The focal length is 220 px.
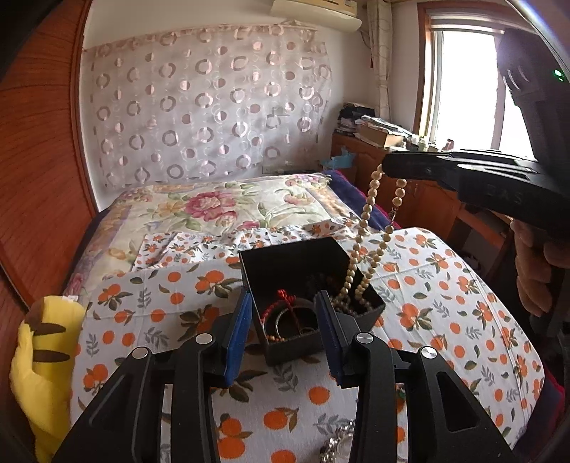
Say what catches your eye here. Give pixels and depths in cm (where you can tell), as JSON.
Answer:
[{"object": "cream pearl necklace", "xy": [365, 217]}, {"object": "black open box", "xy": [257, 263], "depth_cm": 27.0}, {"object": "yellow plush toy", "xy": [39, 356]}, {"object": "cluttered cabinet", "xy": [374, 142], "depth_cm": 160.1}]

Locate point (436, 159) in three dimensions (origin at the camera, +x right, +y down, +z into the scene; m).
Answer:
(0.091, -0.050, 0.101)

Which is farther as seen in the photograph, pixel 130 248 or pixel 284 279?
pixel 130 248

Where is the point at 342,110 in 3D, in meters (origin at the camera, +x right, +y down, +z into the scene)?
(0.594, -1.352, 1.908)

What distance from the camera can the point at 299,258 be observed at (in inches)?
11.24

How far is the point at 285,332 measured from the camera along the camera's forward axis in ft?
0.76

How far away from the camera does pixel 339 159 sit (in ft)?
5.83

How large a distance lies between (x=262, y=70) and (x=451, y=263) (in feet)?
6.57

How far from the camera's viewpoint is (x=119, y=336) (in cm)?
19.9

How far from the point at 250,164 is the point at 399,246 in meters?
1.88

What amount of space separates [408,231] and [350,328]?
421 millimetres

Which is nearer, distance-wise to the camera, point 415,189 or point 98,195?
point 415,189

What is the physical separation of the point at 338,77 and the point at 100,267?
2406mm

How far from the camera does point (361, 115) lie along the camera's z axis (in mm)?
1741

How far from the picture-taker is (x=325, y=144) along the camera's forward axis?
2091 millimetres

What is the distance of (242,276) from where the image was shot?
0.812 ft

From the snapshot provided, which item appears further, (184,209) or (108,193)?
(108,193)

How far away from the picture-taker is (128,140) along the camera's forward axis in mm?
1419
